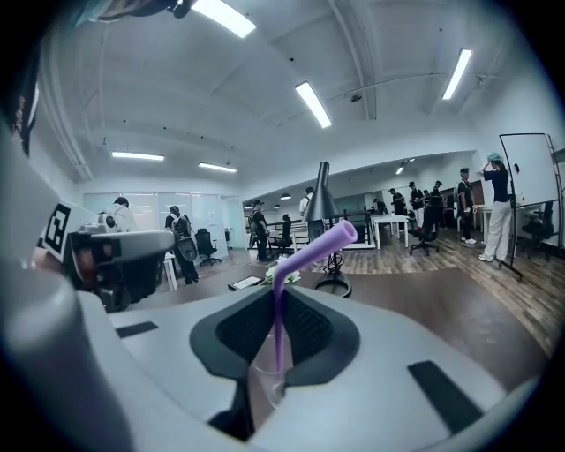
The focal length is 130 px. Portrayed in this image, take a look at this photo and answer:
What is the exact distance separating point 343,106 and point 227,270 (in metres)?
4.990

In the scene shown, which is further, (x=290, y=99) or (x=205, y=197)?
(x=205, y=197)

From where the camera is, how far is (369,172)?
4.654 m

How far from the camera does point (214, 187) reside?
471.2 centimetres

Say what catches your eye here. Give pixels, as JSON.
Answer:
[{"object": "upright purple straw", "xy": [277, 326]}]

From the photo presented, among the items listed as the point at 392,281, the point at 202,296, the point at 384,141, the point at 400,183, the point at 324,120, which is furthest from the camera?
the point at 400,183

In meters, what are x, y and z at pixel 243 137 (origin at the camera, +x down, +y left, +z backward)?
(-2.615, 1.185, -3.535)

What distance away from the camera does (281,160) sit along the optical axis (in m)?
4.421

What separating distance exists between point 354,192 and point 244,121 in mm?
4748

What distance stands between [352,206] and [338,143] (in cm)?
299.2

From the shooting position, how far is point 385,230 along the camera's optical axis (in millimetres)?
4733

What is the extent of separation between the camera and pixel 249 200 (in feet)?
19.059

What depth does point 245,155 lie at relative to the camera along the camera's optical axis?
14.959 ft

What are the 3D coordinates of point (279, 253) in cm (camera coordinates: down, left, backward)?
(90.5, 9.4, -395.6)

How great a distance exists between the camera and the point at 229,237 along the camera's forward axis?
6.019 m

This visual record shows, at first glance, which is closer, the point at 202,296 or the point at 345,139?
the point at 202,296

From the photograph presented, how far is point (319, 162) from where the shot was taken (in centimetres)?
368.7

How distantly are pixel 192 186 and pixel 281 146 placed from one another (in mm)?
3398
